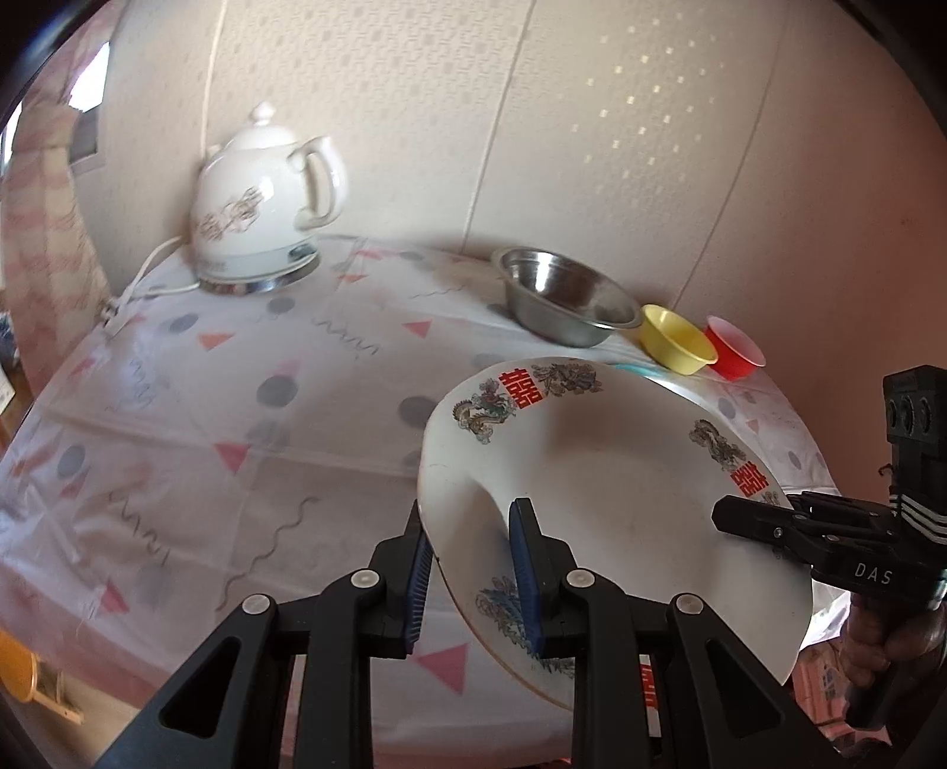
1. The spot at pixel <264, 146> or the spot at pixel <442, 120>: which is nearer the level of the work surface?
The spot at pixel <264, 146>.
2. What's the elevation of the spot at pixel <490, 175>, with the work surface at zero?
Approximately 0.119 m.
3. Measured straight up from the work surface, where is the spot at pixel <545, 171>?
Approximately 0.145 m.
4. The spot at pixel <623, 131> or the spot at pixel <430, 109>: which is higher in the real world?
The spot at pixel <623, 131>.
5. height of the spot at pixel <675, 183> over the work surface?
Approximately 0.209 m.
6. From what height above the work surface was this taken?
Approximately 0.180 m.
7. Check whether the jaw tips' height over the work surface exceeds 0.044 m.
Yes.
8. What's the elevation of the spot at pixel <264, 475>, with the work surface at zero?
Approximately 0.000 m.
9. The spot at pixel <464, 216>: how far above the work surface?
Approximately 0.054 m.
